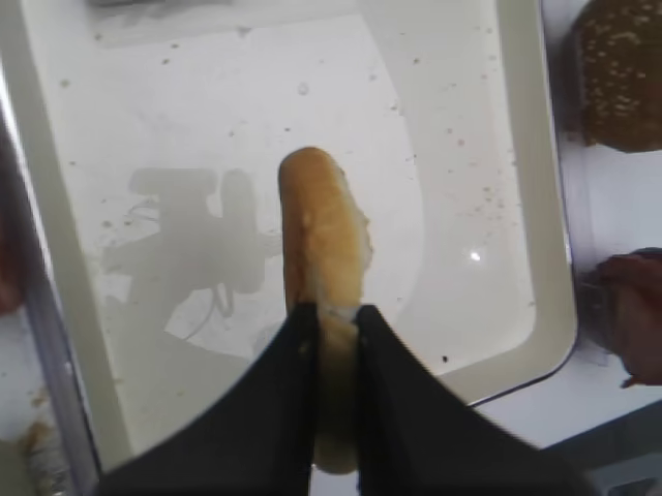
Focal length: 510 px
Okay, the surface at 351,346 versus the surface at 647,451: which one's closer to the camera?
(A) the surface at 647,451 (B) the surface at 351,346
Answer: (B)
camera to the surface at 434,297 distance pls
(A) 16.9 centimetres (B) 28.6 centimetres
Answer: (B)
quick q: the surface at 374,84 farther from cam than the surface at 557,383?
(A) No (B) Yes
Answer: (A)
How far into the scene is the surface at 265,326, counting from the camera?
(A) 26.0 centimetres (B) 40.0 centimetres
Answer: (A)
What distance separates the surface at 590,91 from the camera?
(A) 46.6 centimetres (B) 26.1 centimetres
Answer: (B)
